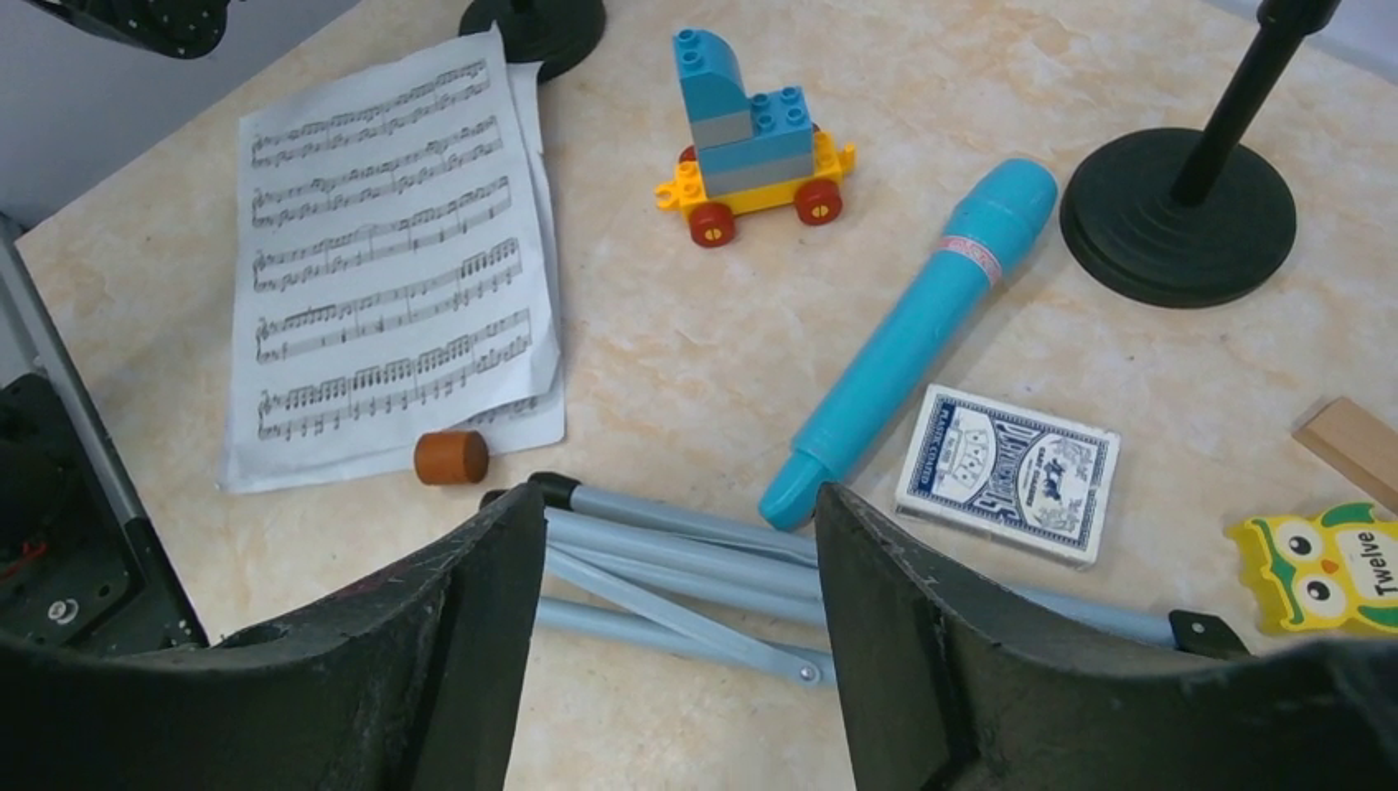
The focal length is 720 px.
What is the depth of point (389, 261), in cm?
45.9
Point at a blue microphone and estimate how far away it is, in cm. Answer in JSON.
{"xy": [915, 338], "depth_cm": 35.4}
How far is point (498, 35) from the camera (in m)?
0.511
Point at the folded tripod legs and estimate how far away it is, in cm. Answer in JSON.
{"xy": [694, 567], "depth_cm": 30.6}
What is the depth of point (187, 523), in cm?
41.5
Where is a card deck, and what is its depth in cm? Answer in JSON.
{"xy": [1008, 468], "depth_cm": 33.3}
